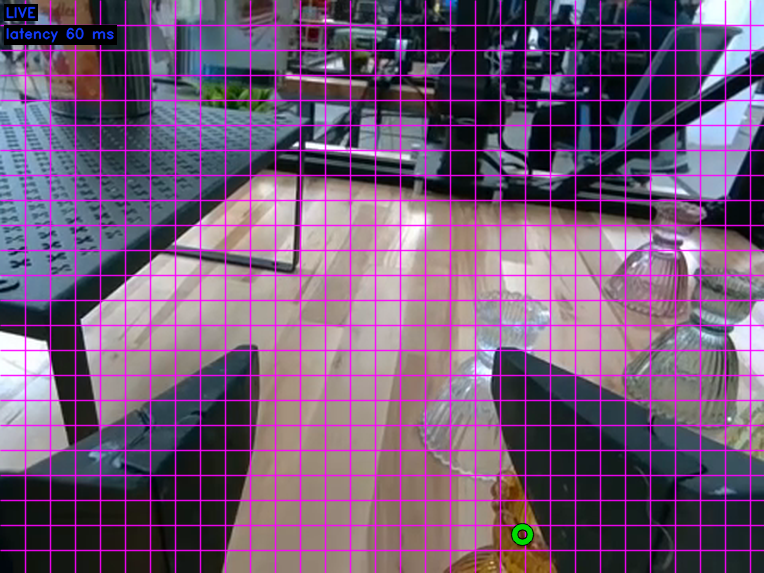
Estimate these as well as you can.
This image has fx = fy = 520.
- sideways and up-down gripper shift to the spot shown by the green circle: Right 47 millimetres, down 68 millimetres
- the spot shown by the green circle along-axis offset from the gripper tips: 26 millimetres
